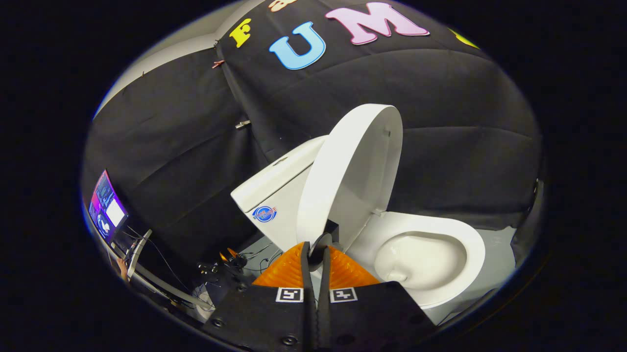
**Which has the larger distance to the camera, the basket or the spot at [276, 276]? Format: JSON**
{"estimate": null}

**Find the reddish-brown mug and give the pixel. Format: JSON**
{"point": null}

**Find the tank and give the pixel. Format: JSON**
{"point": [274, 191]}

